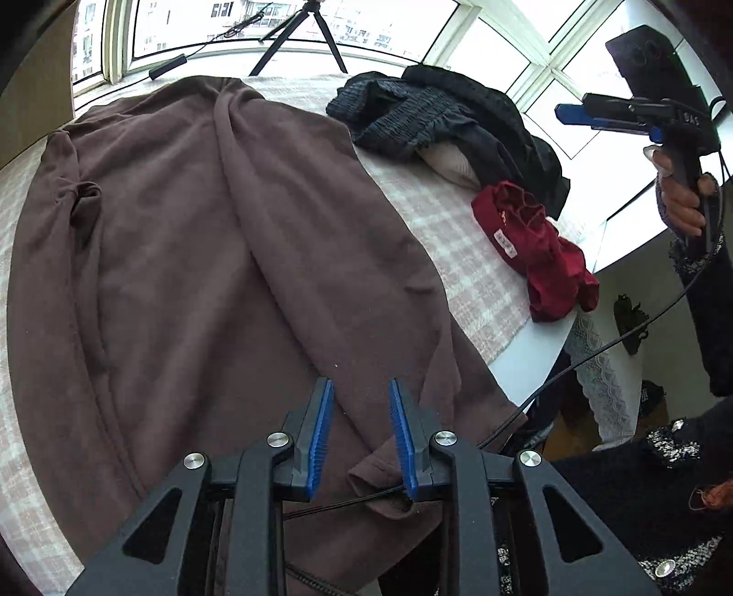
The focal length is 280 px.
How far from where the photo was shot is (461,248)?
273 mm

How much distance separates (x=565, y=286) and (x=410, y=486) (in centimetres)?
30.9

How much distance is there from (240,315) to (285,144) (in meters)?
0.165

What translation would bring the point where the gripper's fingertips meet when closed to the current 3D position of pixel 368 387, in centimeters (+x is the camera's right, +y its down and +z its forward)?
(0.3, 1.3, 4.2)

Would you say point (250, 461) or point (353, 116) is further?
point (353, 116)

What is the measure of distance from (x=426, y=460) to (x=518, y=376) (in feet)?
0.698

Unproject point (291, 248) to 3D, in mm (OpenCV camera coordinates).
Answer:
(-50, -43, 186)

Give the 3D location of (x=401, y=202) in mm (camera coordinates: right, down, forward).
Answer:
(39, -110, 269)

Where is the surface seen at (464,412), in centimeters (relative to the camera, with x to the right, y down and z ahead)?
(7.6, 7.6, 19.2)

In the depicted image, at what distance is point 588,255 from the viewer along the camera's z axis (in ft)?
1.559

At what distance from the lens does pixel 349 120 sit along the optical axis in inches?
11.62

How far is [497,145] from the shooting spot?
282mm

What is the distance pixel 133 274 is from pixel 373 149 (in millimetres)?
279

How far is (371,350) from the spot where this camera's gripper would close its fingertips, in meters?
0.053

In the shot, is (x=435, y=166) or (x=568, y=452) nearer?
(x=435, y=166)

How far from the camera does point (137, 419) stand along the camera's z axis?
4.44 inches

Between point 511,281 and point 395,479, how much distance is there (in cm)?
24.4

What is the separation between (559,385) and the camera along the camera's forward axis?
0.692 metres

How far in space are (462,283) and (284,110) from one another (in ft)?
0.836

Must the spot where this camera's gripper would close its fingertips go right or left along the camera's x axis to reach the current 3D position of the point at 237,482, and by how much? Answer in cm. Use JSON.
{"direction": "left", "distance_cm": 3.1}

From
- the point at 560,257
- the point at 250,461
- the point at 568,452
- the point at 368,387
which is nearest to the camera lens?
the point at 250,461

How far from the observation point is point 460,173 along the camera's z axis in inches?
12.39

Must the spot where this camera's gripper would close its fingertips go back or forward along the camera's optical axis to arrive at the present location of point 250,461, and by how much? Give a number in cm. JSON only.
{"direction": "back", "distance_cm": 6.8}

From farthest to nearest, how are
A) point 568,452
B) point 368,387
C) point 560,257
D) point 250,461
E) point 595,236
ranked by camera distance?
1. point 568,452
2. point 595,236
3. point 560,257
4. point 368,387
5. point 250,461

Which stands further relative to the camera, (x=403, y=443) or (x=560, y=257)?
(x=560, y=257)

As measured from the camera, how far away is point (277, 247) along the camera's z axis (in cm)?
18.2

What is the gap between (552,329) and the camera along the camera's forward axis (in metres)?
0.289
